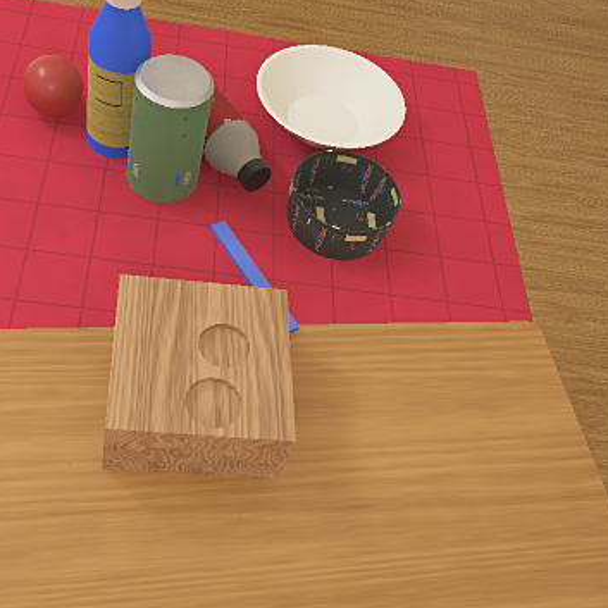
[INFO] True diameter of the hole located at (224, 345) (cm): 3.8
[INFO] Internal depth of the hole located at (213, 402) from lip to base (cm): 0.6
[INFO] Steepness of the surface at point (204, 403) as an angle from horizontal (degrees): 0
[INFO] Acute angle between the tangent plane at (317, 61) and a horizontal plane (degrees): 46
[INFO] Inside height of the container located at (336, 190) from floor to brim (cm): 4.3
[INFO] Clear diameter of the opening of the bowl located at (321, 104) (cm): 14.6
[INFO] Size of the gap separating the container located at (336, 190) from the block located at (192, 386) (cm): 9.9
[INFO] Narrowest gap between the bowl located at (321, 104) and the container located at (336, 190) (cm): 1.1
